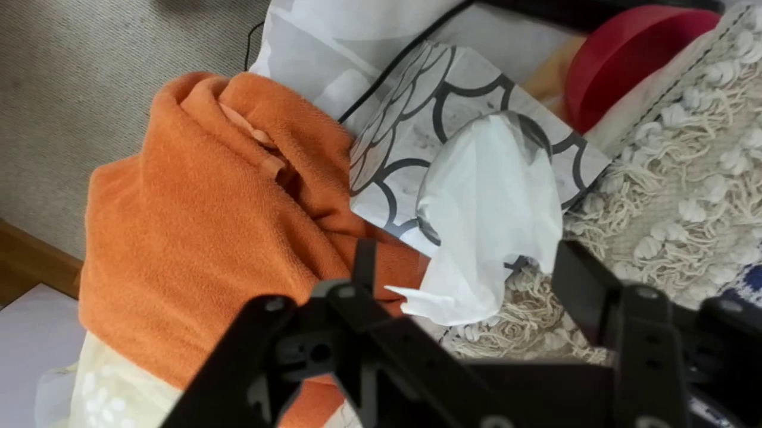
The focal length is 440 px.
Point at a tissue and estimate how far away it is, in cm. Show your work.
Position in the image: (488, 194)
Endpoints: (453, 324), (520, 127)
Apparent size = √((520 − 453)² + (324 − 127)²) = 208 px
Real size ≈ 10.8 cm
Distance from the camera = focal length × real size / apparent size = 440 × 10.8 / 208 = 22.8 cm
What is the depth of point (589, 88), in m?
0.314
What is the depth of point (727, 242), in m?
0.274
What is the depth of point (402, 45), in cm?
34.0
